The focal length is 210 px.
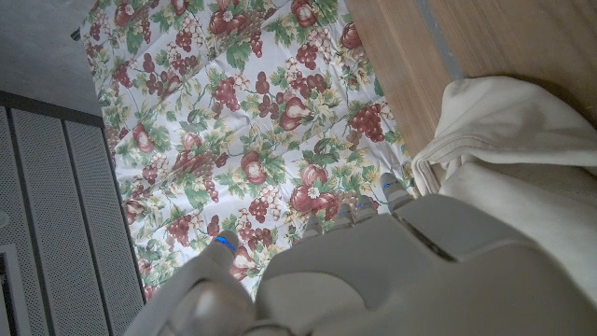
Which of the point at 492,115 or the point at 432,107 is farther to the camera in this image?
the point at 432,107

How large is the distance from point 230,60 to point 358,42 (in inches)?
13.66

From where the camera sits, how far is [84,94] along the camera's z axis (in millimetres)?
1267

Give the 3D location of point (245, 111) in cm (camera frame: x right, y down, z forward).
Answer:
(-14.3, -16.9, 61.2)

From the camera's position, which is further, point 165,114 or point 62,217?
point 62,217

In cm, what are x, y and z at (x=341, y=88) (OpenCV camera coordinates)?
(12.2, -20.2, 53.3)

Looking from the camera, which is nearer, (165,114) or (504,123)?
(504,123)

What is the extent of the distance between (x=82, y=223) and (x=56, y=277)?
229mm

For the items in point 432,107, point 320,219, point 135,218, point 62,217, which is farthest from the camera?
point 62,217

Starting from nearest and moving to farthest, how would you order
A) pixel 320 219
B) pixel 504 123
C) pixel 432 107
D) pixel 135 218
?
pixel 504 123, pixel 432 107, pixel 320 219, pixel 135 218

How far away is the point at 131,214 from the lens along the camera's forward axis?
2.194 feet

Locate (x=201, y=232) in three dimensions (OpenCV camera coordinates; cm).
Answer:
(-26.6, 15.6, 59.9)

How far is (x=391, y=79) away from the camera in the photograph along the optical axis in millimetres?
406

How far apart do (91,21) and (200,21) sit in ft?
1.595

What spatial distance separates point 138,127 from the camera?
0.666 meters

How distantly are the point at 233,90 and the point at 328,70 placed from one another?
0.276m

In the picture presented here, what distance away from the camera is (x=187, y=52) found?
0.658 meters

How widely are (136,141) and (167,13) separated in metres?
0.386

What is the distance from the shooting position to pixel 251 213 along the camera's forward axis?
22.49 inches

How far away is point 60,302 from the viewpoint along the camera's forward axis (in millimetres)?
906

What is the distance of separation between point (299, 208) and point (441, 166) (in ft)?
1.188

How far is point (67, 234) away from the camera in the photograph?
100.1 centimetres

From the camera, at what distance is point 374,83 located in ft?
1.693
